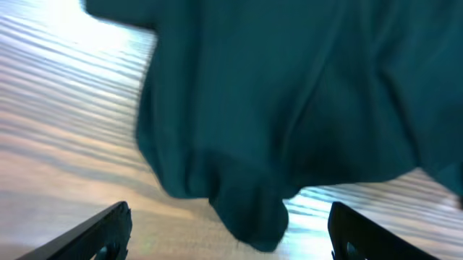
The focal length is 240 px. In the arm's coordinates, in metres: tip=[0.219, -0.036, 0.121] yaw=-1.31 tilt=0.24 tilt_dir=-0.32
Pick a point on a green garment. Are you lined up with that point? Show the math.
Green garment: pixel (302, 93)
Going straight down, the gripper lands at: (212, 133)
Offset right in the picture: about 0.086 m
Offset up in the picture: about 0.036 m
Picture right, in the arm's axes = (cos(yaw), sin(yaw)) = (cos(-1.31), sin(-1.31)) = (0.258, -0.966)
Picture up, in the arm's axes = (-sin(yaw), cos(yaw)) = (0.966, 0.258)
Move = offset right * picture right + offset up * picture up = 0.086 * (0.258, -0.966) + 0.036 * (0.966, 0.258) = (0.057, -0.074) m
Target = tip + move = (0.219, -0.036) + (0.057, -0.074) = (0.276, -0.110) m
Length of the move = sqrt(0.057^2 + (-0.074)^2) = 0.093 m
Lined up (within 0.02 m)? 0.093 >= 0.02, so no
